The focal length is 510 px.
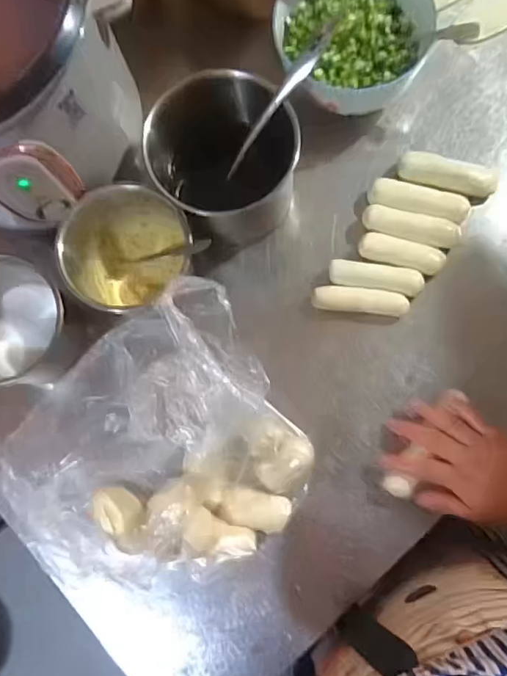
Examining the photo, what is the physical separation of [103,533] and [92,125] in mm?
425

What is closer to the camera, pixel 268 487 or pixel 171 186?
pixel 268 487

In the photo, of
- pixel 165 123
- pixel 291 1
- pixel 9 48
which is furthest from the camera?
pixel 291 1

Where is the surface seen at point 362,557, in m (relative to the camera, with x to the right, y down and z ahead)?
(0.117, 0.236, 0.521)

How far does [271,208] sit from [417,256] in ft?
0.580

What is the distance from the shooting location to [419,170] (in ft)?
1.932

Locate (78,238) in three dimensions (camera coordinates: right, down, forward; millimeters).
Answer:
(-193, -109, 593)

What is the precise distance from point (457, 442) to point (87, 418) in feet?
1.294

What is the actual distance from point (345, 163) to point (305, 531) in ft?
1.456

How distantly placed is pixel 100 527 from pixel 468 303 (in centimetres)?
45.5

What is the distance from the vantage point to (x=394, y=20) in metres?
0.595

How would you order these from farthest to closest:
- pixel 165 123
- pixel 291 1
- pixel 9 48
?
1. pixel 291 1
2. pixel 165 123
3. pixel 9 48

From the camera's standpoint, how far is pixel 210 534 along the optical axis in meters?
0.495

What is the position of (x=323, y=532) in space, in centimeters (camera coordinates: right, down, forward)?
(7.6, 21.2, 53.2)

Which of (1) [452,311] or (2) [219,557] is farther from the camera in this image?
(1) [452,311]

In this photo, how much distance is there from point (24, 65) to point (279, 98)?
0.231 m

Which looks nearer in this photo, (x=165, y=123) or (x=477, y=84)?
(x=165, y=123)

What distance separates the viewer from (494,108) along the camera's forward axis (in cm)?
60.9

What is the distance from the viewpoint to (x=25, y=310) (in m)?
0.618

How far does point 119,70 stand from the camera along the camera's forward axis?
0.572m

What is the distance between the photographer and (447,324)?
555mm

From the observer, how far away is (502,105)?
60.4 centimetres

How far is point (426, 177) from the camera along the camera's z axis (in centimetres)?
58.7
